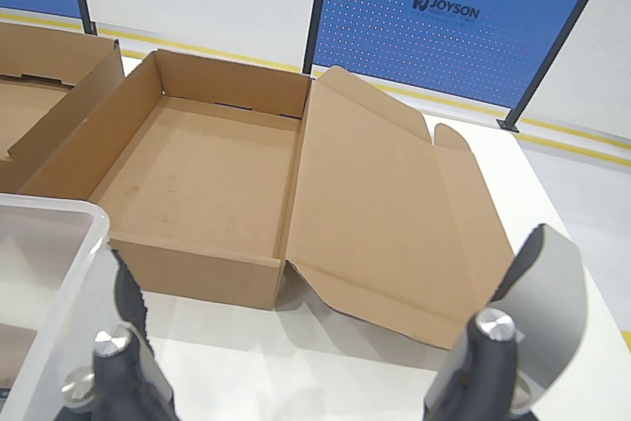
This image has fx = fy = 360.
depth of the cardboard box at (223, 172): 41.5 cm
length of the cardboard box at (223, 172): 48.3 cm
